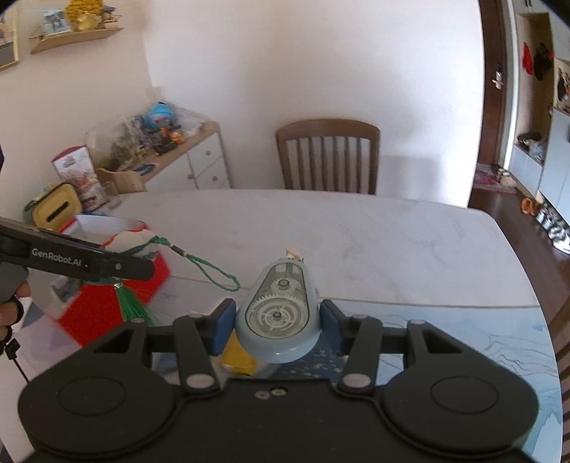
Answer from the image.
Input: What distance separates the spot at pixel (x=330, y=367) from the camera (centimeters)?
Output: ~27.7 cm.
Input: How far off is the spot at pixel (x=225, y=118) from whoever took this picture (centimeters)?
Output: ~119.3 cm.
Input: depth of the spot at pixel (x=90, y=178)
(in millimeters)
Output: ~686 mm.
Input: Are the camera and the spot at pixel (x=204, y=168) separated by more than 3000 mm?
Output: Nope.
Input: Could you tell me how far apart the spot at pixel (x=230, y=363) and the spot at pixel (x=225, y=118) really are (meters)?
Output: ~1.210 m.
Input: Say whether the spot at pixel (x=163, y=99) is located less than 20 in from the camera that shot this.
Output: Nope.
